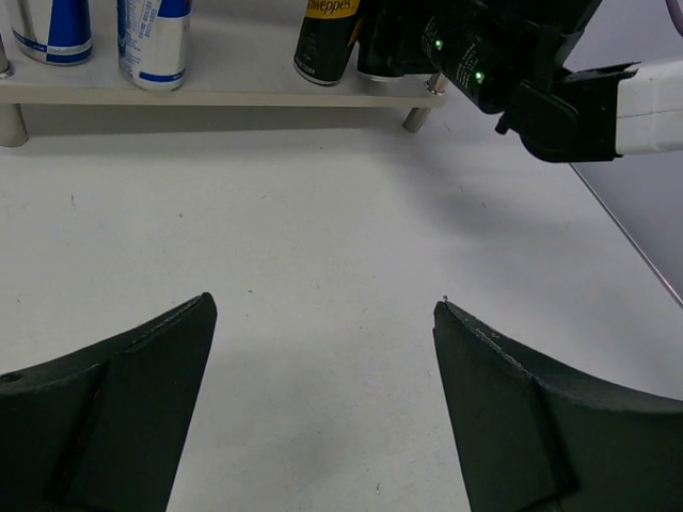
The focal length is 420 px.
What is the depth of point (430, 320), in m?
0.408
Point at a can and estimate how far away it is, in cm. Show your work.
Location: (331, 27)
Edge pixels: (300, 32), (352, 45)
Apparent size = sqrt((352 - 300)^2 + (45 - 32)^2) = 54 px
True size: about 5.5 cm
Distance = focal length * true size / apparent size = 420 * 5.5 / 54 = 42.8 cm
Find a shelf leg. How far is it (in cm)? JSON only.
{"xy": [438, 84], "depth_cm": 53.2}
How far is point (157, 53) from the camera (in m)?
0.322
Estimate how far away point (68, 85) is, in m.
0.316
